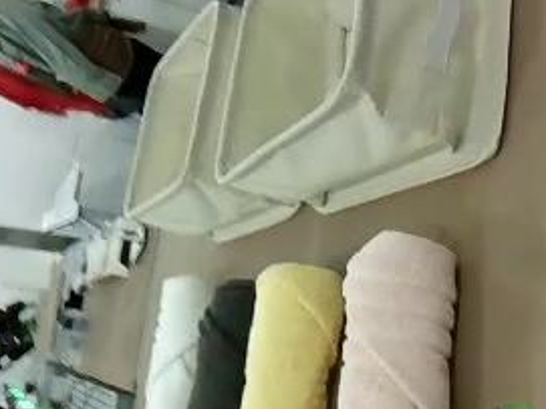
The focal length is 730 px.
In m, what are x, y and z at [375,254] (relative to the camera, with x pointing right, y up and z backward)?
(0.070, -0.034, -0.497)

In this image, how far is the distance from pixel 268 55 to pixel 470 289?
351mm

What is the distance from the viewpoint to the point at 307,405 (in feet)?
1.962

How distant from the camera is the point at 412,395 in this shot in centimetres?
45.5

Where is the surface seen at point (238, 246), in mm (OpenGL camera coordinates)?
(-44, -54, -935)

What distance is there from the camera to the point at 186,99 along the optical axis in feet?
3.225

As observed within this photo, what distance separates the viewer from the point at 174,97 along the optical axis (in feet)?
3.245

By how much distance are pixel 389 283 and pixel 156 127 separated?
1.923ft

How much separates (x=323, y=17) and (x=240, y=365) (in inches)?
14.70

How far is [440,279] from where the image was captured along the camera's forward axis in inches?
19.20

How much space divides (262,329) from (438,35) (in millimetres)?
289

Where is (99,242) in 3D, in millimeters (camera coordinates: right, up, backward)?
(-661, -143, -2740)

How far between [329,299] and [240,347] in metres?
0.151

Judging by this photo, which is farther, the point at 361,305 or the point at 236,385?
the point at 236,385

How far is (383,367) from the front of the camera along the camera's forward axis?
0.466m

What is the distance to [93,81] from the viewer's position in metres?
2.929

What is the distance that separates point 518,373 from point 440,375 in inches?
2.31

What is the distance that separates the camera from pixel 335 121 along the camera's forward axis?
49.6cm

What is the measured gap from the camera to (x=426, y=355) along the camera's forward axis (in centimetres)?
46.7
